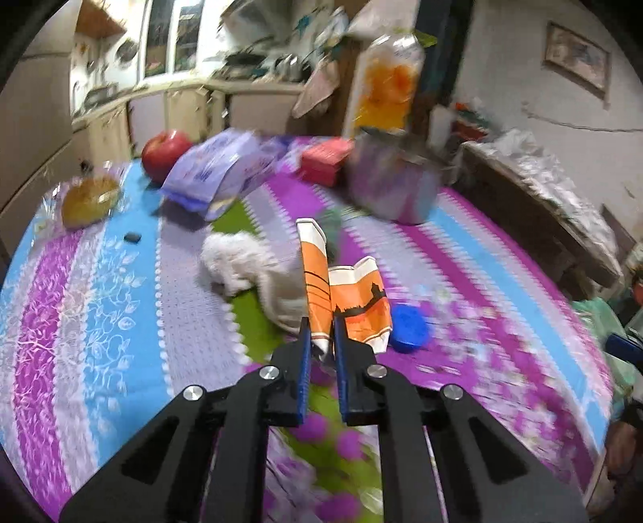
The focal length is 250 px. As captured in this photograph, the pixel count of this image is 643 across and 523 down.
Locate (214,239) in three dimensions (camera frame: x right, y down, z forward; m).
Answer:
(-0.080, -0.019, 0.167)

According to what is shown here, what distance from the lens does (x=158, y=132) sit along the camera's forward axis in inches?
73.52

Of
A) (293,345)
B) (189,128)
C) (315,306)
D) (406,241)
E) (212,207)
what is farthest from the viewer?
(189,128)

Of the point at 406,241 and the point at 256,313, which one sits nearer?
the point at 256,313

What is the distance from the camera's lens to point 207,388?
12.5 centimetres

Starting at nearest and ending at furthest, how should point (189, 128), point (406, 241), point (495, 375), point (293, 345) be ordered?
point (293, 345), point (495, 375), point (406, 241), point (189, 128)

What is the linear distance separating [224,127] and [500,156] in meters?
1.540

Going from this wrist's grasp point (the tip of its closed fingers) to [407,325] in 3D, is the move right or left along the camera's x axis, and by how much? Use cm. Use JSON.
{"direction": "right", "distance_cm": 6.2}

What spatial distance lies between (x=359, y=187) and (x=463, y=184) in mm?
1178

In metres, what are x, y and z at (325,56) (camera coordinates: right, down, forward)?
(0.008, -1.133, 0.983)

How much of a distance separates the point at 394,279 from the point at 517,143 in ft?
6.255

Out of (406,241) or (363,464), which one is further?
(406,241)

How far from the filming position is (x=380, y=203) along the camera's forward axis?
0.930 feet

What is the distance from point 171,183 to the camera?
8.48 inches

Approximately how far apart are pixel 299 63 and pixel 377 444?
69.62 inches

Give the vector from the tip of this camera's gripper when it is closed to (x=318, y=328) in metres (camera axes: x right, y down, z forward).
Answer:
(-0.002, -0.006, -0.021)

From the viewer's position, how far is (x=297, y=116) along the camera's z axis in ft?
3.943

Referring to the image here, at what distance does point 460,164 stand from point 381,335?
123.5 centimetres

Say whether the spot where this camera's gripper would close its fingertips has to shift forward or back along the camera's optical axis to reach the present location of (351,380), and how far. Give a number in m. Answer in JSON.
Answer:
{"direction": "back", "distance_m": 0.055}

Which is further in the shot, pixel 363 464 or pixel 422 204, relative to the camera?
pixel 422 204

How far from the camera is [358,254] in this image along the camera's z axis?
238mm

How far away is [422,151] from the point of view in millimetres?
323

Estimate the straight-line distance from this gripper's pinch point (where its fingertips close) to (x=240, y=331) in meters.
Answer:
0.064

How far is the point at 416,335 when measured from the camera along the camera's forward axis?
167 millimetres

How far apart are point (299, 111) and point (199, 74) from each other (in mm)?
2041

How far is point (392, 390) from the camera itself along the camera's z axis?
0.066 m

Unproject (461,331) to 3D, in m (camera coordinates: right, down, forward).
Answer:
(0.123, 0.059, 0.191)
